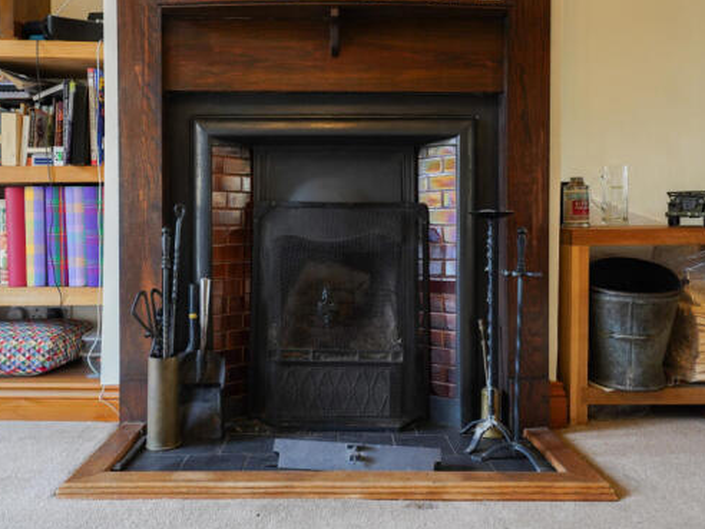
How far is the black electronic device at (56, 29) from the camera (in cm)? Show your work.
Opposite edges: (20, 26), (103, 30)
Actual size ≈ 27.7 cm
Size in pixels = √((103 - 20)² + (30 - 26)²) = 83 px
Focal length ≈ 630 px
Distance = focal length × actual size / size in pixels = 630 × 27.7 / 83 = 210.3 cm
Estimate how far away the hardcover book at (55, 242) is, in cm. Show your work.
Opposite edges: (53, 186), (57, 286)
Actual size ≈ 33.9 cm
Size in pixels = √((57 - 53)² + (286 - 186)²) = 100 px
Distance = focal length × actual size / size in pixels = 630 × 33.9 / 100 = 213.6 cm
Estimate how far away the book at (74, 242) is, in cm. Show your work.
Opposite edges: (73, 186), (76, 287)
Actual size ≈ 32.8 cm
Size in pixels = √((76 - 73)² + (287 - 186)²) = 101 px
Distance = focal length × actual size / size in pixels = 630 × 32.8 / 101 = 204.6 cm
